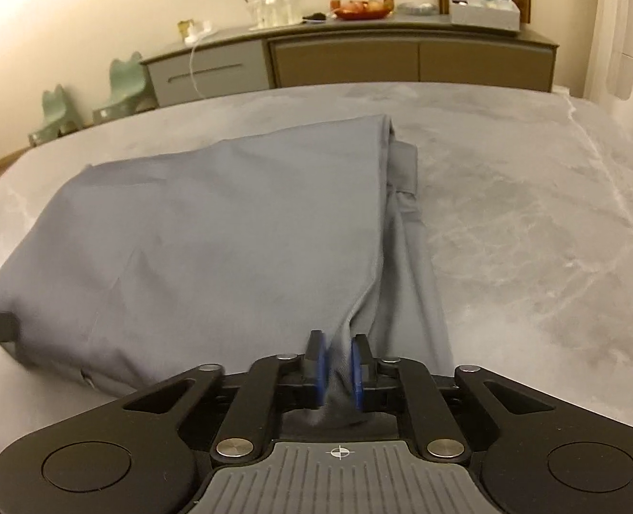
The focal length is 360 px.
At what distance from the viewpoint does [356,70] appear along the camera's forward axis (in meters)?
1.29

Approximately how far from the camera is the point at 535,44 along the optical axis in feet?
3.35

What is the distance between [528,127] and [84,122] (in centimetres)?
265.6

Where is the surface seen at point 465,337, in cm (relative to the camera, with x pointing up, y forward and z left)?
(-5.2, 21.1, -9.5)

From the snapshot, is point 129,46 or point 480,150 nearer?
point 480,150

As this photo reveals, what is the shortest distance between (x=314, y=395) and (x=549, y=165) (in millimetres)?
390

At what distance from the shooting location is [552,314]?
0.21 meters

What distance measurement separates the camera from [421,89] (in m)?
0.52

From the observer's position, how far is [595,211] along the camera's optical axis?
274 millimetres

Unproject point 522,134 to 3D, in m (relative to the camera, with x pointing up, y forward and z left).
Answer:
(0.162, 0.388, -0.263)

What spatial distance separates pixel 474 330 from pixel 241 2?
6.152ft

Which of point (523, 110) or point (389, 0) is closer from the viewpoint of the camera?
point (523, 110)

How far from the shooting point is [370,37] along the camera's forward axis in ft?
3.92

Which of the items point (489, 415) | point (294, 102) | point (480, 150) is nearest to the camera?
point (489, 415)

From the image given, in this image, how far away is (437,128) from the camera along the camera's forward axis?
1.362 ft

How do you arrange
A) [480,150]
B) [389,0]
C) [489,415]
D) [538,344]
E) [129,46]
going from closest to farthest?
[489,415]
[538,344]
[480,150]
[389,0]
[129,46]

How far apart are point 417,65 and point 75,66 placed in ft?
6.99

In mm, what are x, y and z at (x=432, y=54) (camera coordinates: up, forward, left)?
(791, 1173, -431)

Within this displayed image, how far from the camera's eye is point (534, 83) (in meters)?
1.13

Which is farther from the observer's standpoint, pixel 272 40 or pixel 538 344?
pixel 272 40

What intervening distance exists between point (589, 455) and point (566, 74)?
6.682 ft

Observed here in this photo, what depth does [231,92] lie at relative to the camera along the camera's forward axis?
1.47m

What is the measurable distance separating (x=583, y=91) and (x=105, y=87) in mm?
2801
